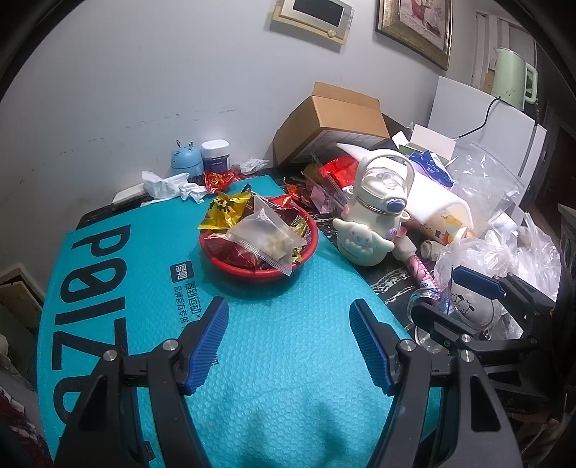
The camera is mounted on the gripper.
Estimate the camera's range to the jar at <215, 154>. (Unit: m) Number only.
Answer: 0.498
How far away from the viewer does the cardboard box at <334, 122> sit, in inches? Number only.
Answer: 16.4
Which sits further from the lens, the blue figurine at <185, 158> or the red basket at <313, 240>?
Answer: blue figurine
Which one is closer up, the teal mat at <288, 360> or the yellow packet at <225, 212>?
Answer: teal mat
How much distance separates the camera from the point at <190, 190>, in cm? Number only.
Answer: 45.9
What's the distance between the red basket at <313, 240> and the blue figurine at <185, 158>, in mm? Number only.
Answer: 372
